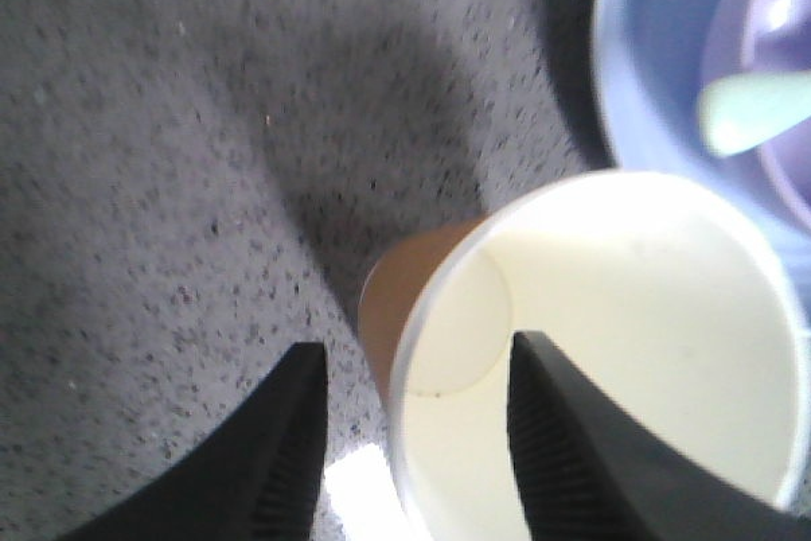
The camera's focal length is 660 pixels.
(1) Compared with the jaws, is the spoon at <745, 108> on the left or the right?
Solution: right
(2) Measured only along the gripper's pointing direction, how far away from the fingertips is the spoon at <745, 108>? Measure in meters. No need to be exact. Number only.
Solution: 0.08
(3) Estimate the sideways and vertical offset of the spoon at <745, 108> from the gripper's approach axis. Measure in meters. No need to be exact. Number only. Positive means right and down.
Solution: (0.09, -0.03)
